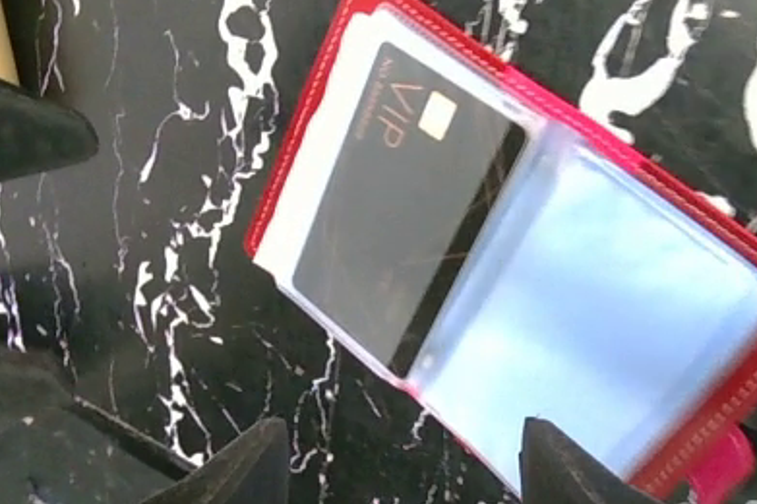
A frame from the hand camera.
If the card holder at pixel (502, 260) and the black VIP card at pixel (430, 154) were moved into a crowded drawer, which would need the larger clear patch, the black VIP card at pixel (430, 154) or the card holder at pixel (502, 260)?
the card holder
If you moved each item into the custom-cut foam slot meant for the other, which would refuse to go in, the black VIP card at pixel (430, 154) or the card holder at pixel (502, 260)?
the card holder
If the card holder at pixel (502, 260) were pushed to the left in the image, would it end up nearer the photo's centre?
yes
